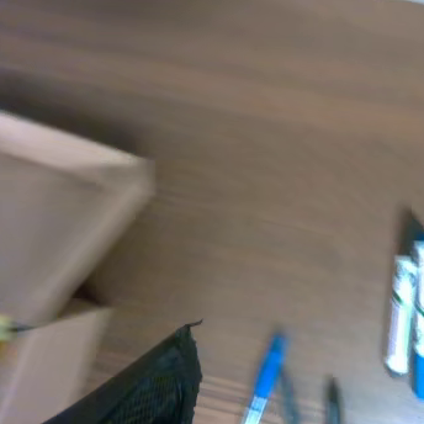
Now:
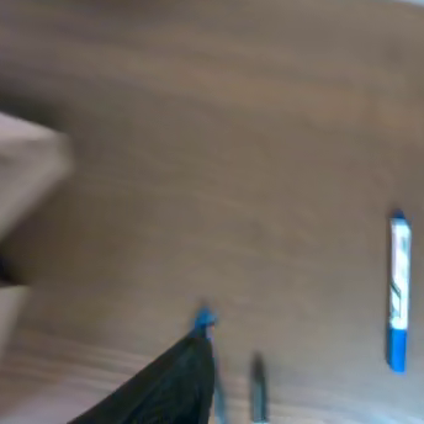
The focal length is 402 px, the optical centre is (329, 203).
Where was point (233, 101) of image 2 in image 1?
[306, 124]
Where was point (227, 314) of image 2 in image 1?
[301, 338]
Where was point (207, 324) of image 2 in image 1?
[280, 348]
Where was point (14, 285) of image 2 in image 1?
[99, 307]
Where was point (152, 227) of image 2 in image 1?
[228, 250]
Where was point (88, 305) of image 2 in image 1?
[167, 326]
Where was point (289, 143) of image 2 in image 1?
[362, 166]
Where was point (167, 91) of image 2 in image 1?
[241, 114]
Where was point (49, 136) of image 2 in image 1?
[136, 163]
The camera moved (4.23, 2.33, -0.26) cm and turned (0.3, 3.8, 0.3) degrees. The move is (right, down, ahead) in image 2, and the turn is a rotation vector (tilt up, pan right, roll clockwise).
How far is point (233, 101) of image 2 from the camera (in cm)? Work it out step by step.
In image 1: (306, 124)
Lens distortion: small
Without the rotation = (306, 124) rotated by (-0.3, -3.8, -0.3) degrees = (279, 126)
Parallax in x = 279 - 233 = 46 px
Pixels from centre = 279 - 329 = -50 px
Depth = (focal length * move right - pixels from centre * move ahead) / parallax = (402 * 4.23 - (-50) * (-0.26)) / 46 = (1700.46 - 13) / 46 = 1687.46 / 46 = 36.7 cm
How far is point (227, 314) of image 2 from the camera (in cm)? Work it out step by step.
In image 1: (301, 338)
Lens distortion: small
Without the rotation = (301, 338) rotated by (-0.3, -3.8, -0.3) degrees = (275, 341)
Parallax in x = 275 - 227 = 48 px
Pixels from centre = 275 - 329 = -54 px
Depth = (focal length * move right - pixels from centre * move ahead) / parallax = (402 * 4.23 - (-54) * (-0.26)) / 48 = (1700.46 - 14.04) / 48 = 1686.42 / 48 = 35.1 cm
